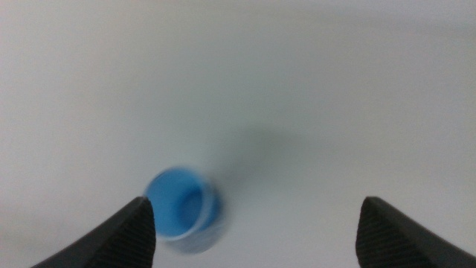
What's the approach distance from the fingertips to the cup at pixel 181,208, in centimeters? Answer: 23.1 cm
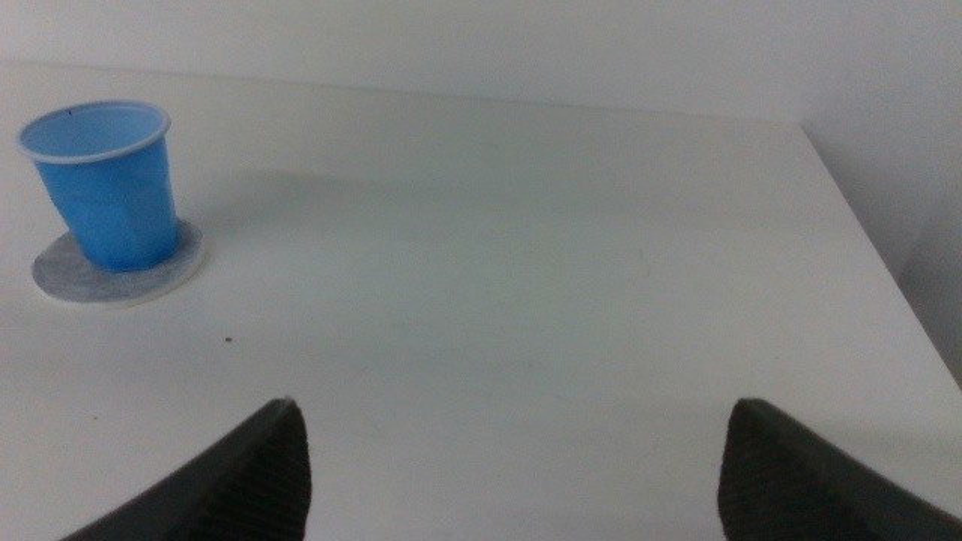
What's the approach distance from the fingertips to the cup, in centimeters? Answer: 23.0 cm
